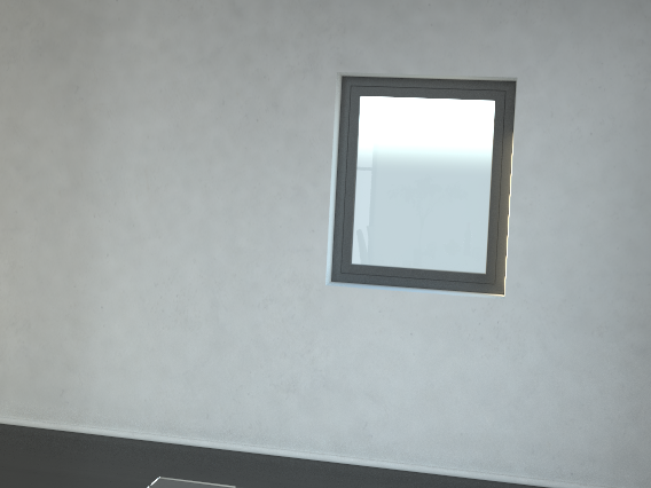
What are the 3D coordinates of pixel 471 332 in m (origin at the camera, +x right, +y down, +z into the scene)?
(0.73, 0.44, 5.19)

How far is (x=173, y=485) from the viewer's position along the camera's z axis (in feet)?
7.85

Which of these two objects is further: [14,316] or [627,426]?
[14,316]

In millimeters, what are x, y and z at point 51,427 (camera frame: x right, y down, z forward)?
(-1503, 1007, 5532)

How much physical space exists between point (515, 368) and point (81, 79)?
2.73 meters

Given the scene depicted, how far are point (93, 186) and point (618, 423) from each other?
116 inches

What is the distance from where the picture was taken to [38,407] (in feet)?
18.3

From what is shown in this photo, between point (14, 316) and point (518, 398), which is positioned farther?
point (14, 316)

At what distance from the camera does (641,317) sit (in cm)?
506

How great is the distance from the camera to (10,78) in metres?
5.48

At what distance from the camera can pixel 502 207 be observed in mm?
5322

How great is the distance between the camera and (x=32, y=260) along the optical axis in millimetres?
5522

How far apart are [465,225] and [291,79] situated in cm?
118

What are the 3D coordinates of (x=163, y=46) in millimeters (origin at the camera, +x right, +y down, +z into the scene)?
(-865, -1056, 5336)

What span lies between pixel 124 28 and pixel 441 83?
5.64 feet

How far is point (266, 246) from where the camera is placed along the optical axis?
5319 millimetres

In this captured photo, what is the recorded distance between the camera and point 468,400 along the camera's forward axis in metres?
5.21

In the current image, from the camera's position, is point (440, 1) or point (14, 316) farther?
point (14, 316)

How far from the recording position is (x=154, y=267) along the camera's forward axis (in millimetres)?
5417

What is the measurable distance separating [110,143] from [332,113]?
1221 millimetres

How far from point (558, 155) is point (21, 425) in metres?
3.20
